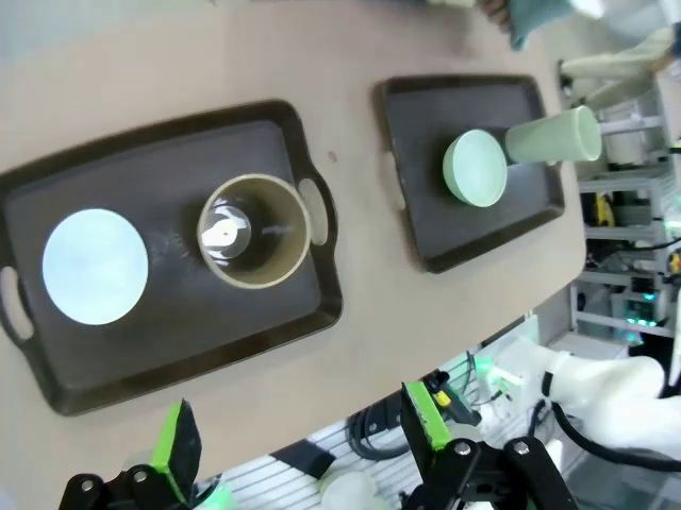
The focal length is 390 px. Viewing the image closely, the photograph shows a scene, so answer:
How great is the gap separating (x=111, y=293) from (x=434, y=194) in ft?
1.490

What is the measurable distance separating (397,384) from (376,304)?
13.4 cm

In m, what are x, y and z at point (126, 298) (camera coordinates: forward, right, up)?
(0.356, -0.210, -0.036)

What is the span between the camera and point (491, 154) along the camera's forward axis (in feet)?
1.782

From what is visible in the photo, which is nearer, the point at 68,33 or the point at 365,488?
the point at 68,33

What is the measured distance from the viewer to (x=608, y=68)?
172.6cm

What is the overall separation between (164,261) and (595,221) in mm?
2435

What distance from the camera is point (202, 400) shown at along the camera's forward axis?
44.3 centimetres

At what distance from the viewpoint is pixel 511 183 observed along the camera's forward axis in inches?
24.78

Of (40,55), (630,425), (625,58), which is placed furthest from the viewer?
(625,58)

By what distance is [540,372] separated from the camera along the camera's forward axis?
73.0 cm

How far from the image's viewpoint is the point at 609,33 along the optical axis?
257.9 cm

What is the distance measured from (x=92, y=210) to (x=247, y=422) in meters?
0.321

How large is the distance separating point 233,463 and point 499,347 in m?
0.655

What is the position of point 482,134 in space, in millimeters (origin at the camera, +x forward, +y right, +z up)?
(527, 226, 193)

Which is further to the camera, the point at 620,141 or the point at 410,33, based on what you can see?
the point at 620,141

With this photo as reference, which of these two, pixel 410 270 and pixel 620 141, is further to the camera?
pixel 620 141

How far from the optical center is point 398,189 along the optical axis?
537mm

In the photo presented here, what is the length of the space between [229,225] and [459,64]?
0.468 m

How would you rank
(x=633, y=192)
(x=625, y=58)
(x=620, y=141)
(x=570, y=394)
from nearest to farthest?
(x=570, y=394), (x=625, y=58), (x=633, y=192), (x=620, y=141)

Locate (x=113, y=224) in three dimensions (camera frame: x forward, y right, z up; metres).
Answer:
(0.344, -0.218, 0.039)

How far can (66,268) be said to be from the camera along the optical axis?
334 mm

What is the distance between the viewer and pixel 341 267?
508mm
